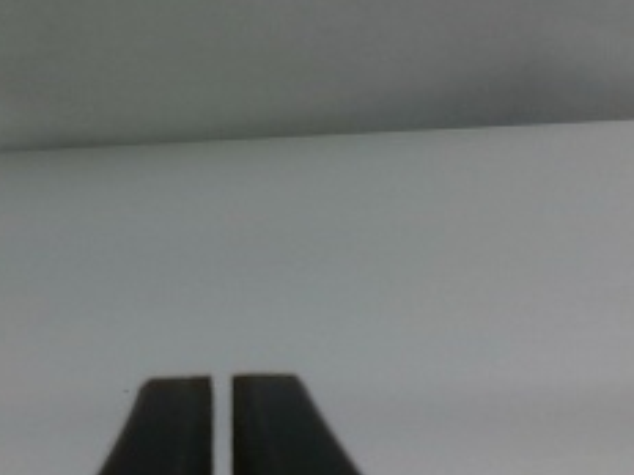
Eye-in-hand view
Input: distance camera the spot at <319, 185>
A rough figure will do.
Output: 54 centimetres
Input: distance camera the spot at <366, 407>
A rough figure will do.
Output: 42 centimetres
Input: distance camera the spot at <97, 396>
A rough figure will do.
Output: 43 centimetres
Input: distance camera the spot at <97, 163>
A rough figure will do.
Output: 59 centimetres
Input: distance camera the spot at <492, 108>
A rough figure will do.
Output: 59 centimetres
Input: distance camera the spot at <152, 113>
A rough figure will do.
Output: 60 centimetres
